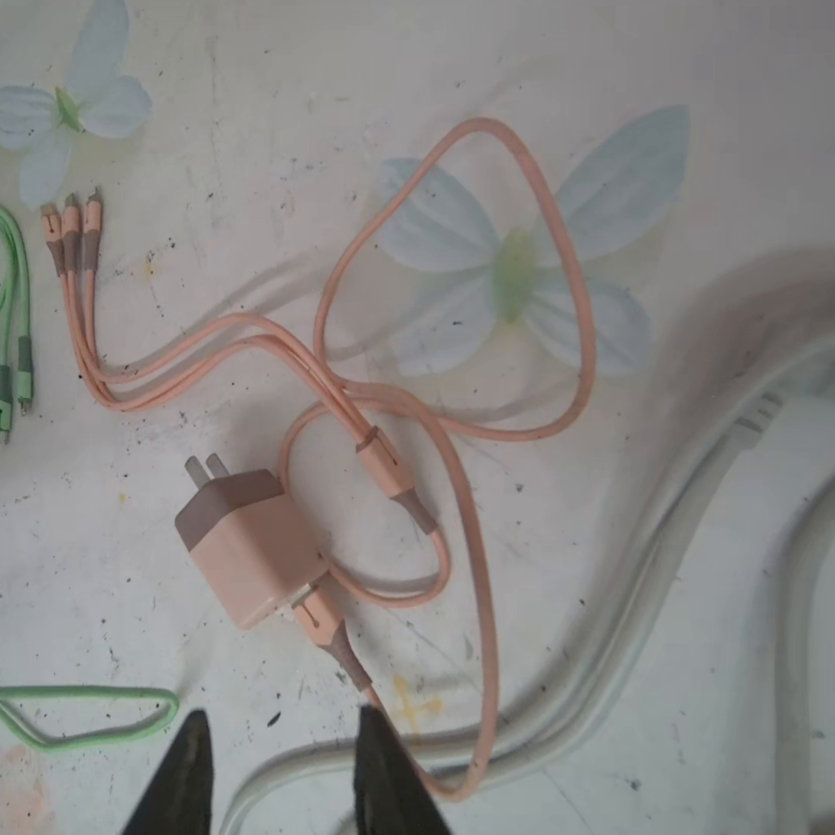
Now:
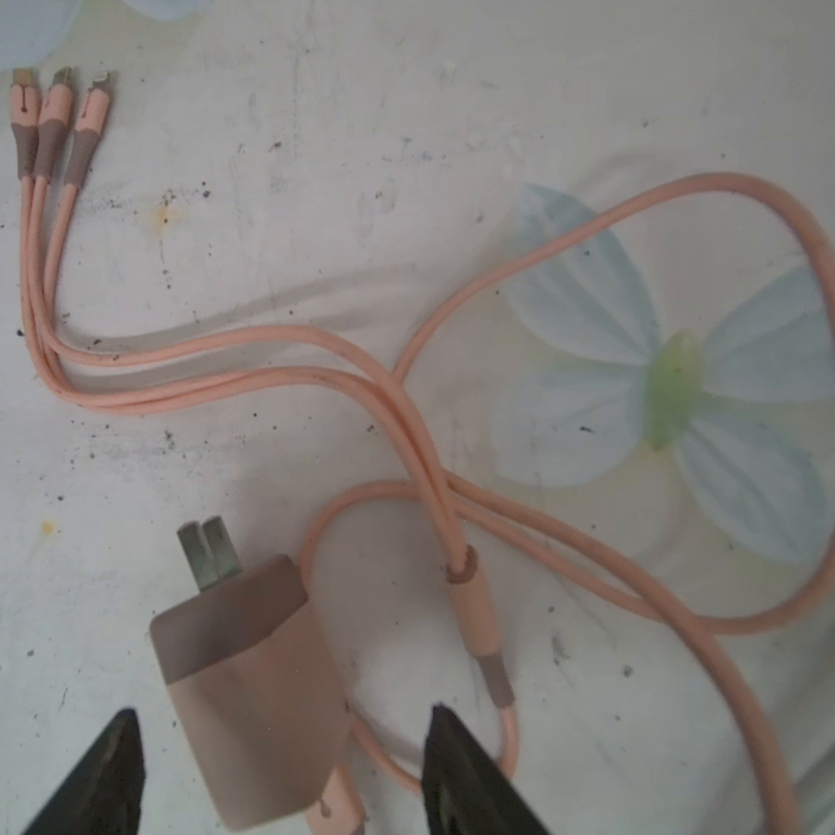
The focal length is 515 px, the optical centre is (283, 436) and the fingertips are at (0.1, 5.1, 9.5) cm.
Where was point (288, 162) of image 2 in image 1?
[220, 204]
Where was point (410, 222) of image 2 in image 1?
[308, 217]
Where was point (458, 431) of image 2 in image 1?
[367, 352]
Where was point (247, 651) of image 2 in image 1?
[228, 515]
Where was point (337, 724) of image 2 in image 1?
[310, 562]
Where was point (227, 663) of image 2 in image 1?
[217, 526]
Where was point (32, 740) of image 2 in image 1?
[141, 635]
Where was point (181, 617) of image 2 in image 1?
[190, 509]
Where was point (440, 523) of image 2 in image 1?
[342, 412]
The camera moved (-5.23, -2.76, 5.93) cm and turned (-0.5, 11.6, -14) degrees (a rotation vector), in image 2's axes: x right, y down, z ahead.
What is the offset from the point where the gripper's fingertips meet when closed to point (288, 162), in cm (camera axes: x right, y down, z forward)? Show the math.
Same point in image 1: (220, 204)
Lens distortion: small
Corrected for the turn = (220, 204) rotated by (0.5, -11.6, 14) degrees = (173, 169)
Shift in x = 173 - 288 = -115 px
Pixels from centre = 173 - 283 = -110 px
Depth = (focal length * move right - pixels from centre * move ahead) / shift = (515 * (-5.23) - (-110) * 5.93) / (-115) = (-2693.45 - (-652.3)) / (-115) = -2041.15 / (-115) = 17.7 cm
Right of the camera ~ 0.2 cm
Down from the camera ~ -8.8 cm
Offset = (right, down, depth) - fingertips = (0.2, -8.8, 17.7) - (0.1, 5.1, 9.5) = (0.1, -13.9, 8.2) cm
Would the fingertips close on that exact spot? no
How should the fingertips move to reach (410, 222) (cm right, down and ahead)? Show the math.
Same point in image 1: (308, 217)
Lens distortion: small
Corrected for the turn = (308, 217) rotated by (0.5, -11.6, 14) degrees = (257, 212)
Shift in x = 257 - 410 = -153 px
Pixels from centre = 257 - 283 = -26 px
Depth = (focal length * move right - pixels from centre * move ahead) / shift = (515 * (-5.23) - (-26) * 5.93) / (-153) = (-2693.45 - (-154.18)) / (-153) = -2539.27 / (-153) = 16.6 cm
Right of the camera ~ 4.1 cm
Down from the camera ~ -6.5 cm
Offset = (right, down, depth) - fingertips = (4.1, -6.5, 16.6) - (0.1, 5.1, 9.5) = (4.0, -11.6, 7.1) cm
Would the fingertips close on that exact spot? no
